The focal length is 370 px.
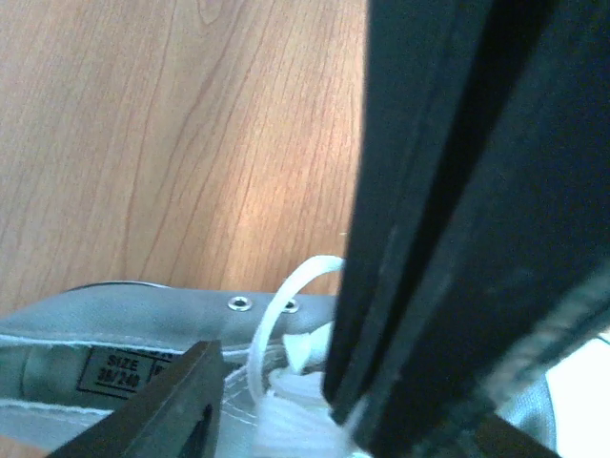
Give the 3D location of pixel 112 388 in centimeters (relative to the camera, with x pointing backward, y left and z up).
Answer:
(-14.1, 7.2, -6.0)

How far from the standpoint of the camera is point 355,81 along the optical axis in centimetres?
22.1

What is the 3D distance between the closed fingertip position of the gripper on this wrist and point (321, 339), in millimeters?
13

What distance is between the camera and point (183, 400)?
65mm

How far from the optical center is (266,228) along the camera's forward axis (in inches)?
7.40

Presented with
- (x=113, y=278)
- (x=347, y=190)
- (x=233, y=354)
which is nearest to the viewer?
(x=233, y=354)

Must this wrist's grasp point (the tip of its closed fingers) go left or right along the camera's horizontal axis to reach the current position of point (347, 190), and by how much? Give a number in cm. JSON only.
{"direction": "right", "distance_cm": 2.4}

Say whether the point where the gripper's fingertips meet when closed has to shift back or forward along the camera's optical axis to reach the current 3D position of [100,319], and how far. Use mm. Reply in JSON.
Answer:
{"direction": "forward", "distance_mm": 21}

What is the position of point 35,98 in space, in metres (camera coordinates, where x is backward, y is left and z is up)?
(-0.192, 0.138, 0.069)

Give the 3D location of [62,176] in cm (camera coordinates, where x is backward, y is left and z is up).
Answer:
(-18.2, 11.8, 2.7)

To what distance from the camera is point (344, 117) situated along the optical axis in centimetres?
21.3

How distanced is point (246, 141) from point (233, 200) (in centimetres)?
3.5

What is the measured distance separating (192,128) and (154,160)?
26mm

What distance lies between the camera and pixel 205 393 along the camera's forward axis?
0.233 ft

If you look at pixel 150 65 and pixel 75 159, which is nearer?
pixel 75 159

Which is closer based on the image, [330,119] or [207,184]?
[207,184]

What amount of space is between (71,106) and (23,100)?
0.94 inches

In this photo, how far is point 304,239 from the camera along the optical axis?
18.9 cm

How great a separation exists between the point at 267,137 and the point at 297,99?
0.101 ft

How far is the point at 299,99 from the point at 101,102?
10.7 cm

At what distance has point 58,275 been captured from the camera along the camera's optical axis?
169 mm

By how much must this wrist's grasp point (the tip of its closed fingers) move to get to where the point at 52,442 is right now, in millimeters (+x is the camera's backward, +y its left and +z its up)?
(-9, 71, -25)

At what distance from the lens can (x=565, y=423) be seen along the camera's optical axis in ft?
0.444

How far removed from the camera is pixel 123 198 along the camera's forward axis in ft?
0.600

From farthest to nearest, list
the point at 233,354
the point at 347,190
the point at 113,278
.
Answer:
1. the point at 347,190
2. the point at 113,278
3. the point at 233,354

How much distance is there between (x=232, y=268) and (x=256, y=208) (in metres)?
0.033

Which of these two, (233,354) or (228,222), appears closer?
(233,354)
